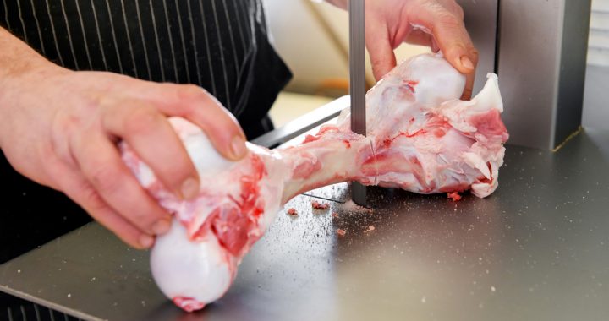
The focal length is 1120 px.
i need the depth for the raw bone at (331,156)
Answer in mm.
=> 1044 millimetres
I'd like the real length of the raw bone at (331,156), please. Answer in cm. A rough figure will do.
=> 36 centimetres
